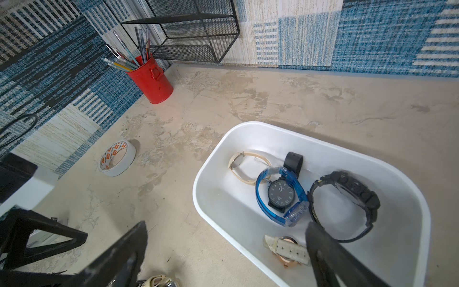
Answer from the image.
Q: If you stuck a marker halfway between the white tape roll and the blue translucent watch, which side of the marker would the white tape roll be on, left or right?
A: left
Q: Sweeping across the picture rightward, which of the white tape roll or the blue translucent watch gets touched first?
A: the white tape roll
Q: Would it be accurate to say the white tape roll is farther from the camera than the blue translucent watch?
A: yes
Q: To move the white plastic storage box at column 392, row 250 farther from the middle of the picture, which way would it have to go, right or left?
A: right
